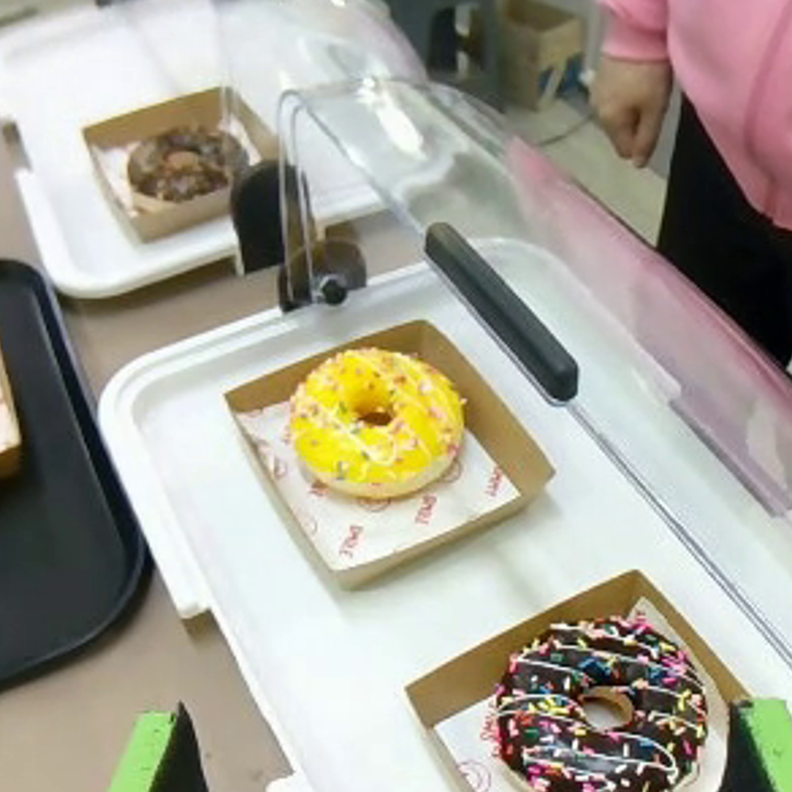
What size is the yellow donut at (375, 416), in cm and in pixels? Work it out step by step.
Real size ≈ 9.1 cm
Opposite edges: (291, 424), (462, 424)
Size in pixels = 462 - 291 = 171 px
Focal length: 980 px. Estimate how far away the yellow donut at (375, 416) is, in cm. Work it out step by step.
Depth = focal length * real size / size in pixels = 980 * 9.1 / 171 = 52.2 cm
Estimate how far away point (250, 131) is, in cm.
73.9
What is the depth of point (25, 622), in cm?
45.4
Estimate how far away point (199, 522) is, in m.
0.50
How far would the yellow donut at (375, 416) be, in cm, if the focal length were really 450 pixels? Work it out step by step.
Depth = focal length * real size / size in pixels = 450 * 9.1 / 171 = 23.9 cm
